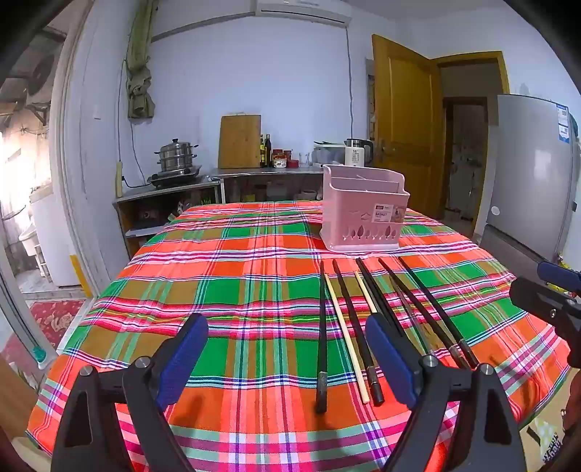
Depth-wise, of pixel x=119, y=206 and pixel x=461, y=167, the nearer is pixel x=119, y=206.
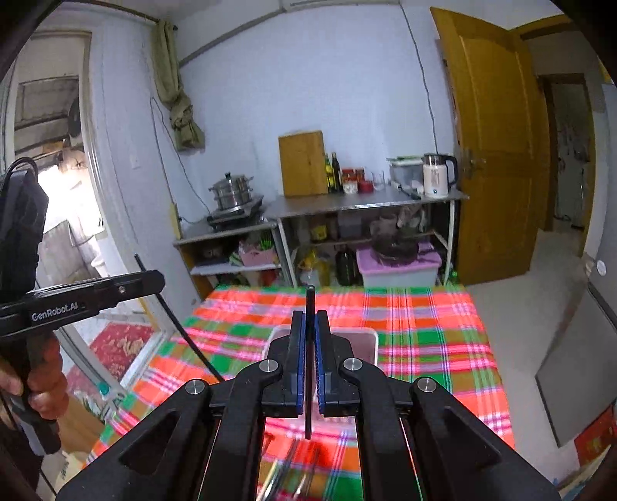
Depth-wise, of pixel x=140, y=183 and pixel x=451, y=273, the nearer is pixel x=140, y=183.
